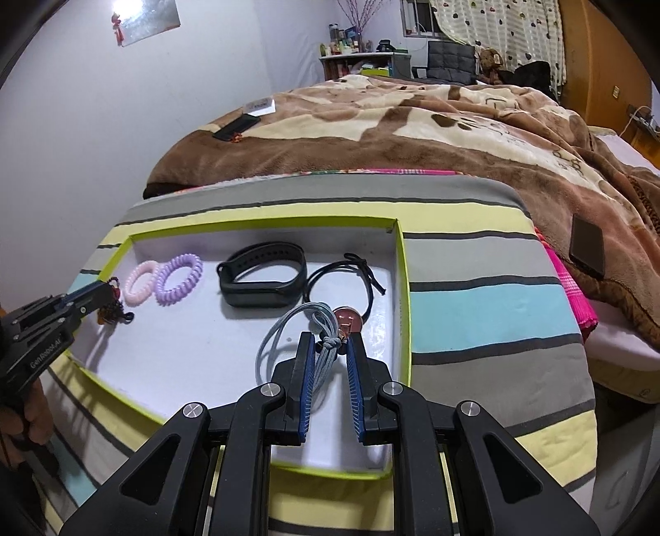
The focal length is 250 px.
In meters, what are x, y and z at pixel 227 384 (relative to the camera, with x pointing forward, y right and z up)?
(0.134, -0.060, -0.064)

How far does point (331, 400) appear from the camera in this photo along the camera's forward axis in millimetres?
123

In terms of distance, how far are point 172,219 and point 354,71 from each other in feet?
7.850

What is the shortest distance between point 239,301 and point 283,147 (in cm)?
46.7

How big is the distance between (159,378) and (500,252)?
10.71 inches

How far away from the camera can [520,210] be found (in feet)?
0.656

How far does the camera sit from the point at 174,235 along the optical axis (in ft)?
0.679

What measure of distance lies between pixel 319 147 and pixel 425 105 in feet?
1.550

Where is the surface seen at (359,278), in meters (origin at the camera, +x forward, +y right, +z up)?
(0.173, 0.021, -0.001)

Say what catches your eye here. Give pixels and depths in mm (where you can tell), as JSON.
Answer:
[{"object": "black wristband", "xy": [256, 295], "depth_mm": 157}, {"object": "black cord", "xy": [357, 260]}, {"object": "blue-grey cord necklace", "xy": [324, 363]}]

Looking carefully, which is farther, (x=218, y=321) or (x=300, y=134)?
(x=300, y=134)

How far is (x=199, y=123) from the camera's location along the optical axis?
1.223 metres

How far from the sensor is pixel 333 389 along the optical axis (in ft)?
0.415

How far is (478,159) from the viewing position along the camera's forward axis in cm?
41.7

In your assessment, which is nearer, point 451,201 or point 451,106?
point 451,201

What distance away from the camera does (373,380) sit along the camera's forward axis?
80 mm

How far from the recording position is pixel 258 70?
1344 mm

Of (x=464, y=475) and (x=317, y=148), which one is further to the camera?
(x=317, y=148)
